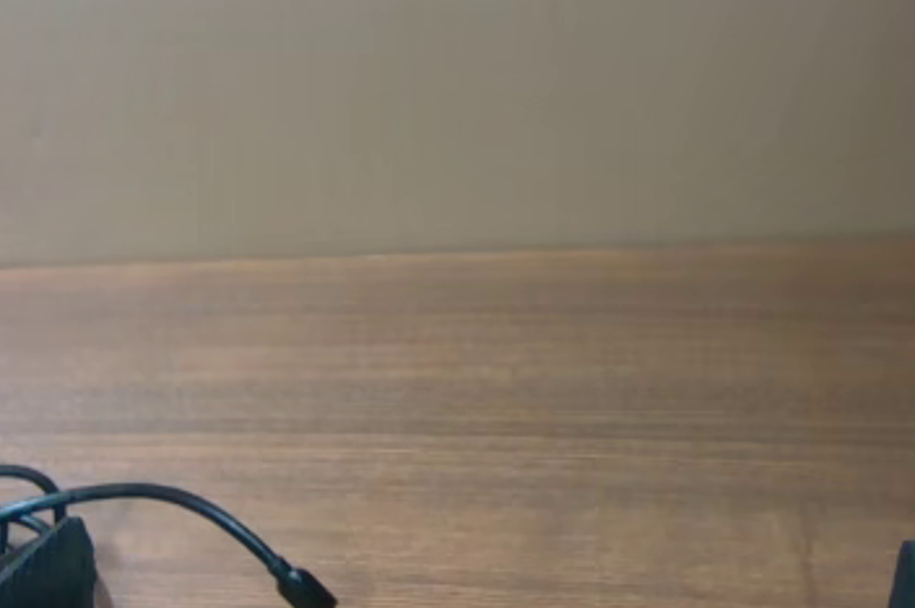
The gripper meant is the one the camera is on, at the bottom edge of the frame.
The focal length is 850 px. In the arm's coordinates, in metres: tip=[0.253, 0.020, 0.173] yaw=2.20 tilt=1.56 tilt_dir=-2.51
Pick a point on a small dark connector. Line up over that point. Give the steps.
Small dark connector: pixel (300, 588)
Going straight down, the gripper lands: below the image
Error right in the image ≈ -0.094 m
Error up in the image ≈ 0.166 m
Image right, in the arm's axes = (cos(yaw), sin(yaw)) = (cos(2.20), sin(2.20)) = (-0.589, 0.808)
Image up, in the arm's axes = (-sin(yaw), cos(yaw)) = (-0.808, -0.589)
Move = error right × image right + error up × image up = -0.094 × (-0.589, 0.808) + 0.166 × (-0.808, -0.589) = (-0.079, -0.174) m
New position = tip + move = (0.253, 0.020) + (-0.079, -0.174) = (0.174, -0.154) m
Distance to move = √((-0.079)² + (-0.174)²) = 0.191 m
Already lined up (within 0.02 m)? 0.191 ≥ 0.02, so no
